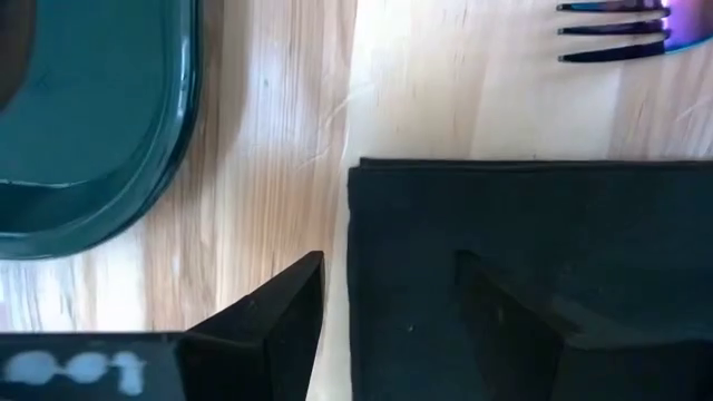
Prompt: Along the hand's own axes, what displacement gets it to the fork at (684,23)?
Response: Right: 0.090 metres, up: 0.070 metres, forward: 0.027 metres

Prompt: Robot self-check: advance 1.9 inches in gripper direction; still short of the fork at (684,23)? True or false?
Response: False

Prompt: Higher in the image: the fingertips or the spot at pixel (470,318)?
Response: The fingertips

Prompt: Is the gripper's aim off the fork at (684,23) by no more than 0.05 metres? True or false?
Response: False

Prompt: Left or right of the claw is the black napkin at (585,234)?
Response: Right

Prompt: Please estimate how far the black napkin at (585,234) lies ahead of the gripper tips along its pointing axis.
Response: 0.016 metres

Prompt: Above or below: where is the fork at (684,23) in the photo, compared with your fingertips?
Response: Above

